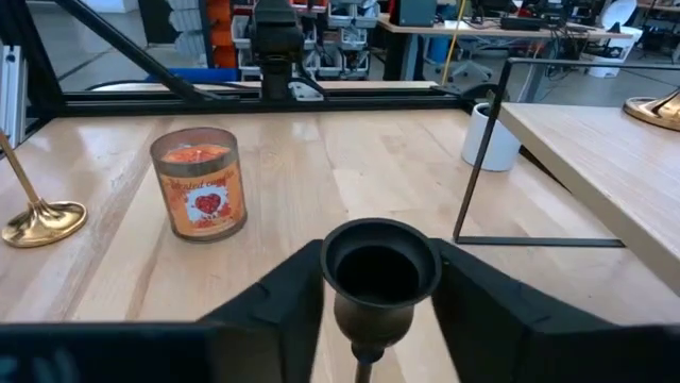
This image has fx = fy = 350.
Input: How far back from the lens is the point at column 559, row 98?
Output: 3.407 metres
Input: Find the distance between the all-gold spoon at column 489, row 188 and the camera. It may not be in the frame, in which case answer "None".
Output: None
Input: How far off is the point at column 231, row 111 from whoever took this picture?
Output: 0.602 metres
